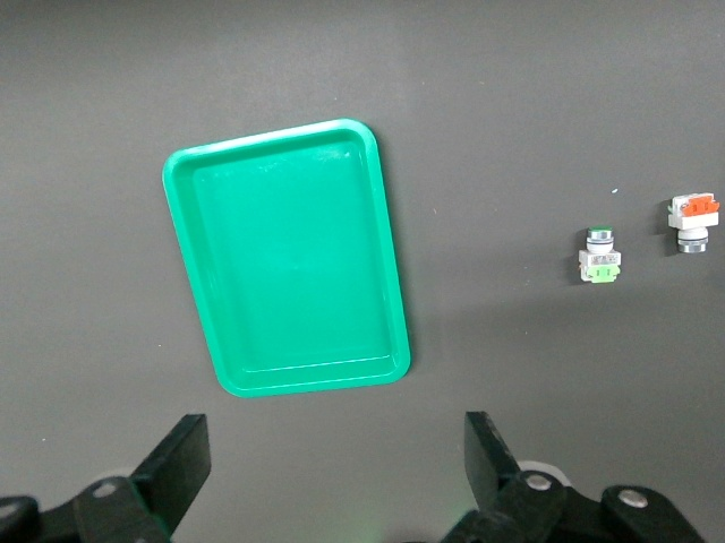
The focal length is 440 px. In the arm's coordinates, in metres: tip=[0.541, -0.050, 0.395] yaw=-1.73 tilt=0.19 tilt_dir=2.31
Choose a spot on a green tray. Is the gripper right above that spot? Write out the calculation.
Green tray: at (280, 212)
Spot straight below the gripper: (393, 256)
Error right in the image ≈ -0.143 m
Error up in the image ≈ 0.052 m
Image right, in the arm's axes = (cos(yaw), sin(yaw)) = (cos(-1.73), sin(-1.73)) = (-0.159, -0.987)
Image up, in the arm's axes = (-sin(yaw), cos(yaw)) = (0.987, -0.159)
Move = error right × image right + error up × image up = -0.143 × (-0.159, -0.987) + 0.052 × (0.987, -0.159) = (0.074, 0.133) m
Goal = tip + move = (0.541, -0.050) + (0.074, 0.133) = (0.615, 0.083) m
Distance to move = √(0.074² + 0.133²) = 0.152 m
Lined up (within 0.02 m)? 0.152 ≥ 0.02, so no
